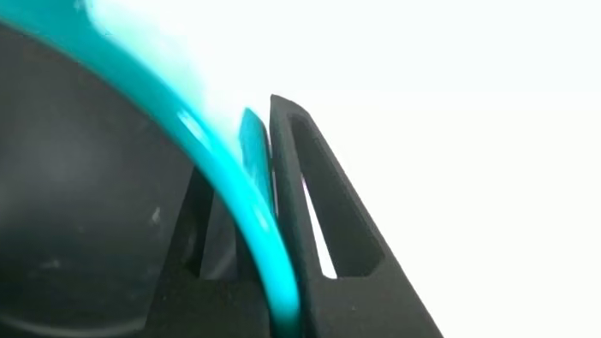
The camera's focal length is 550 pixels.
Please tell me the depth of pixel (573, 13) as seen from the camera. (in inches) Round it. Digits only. 5
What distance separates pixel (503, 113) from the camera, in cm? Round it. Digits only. 15
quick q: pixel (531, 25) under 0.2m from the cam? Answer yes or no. yes
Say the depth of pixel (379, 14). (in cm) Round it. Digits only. 13
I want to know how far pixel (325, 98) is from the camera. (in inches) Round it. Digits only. 5
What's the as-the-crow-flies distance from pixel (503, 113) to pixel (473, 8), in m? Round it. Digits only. 0.03
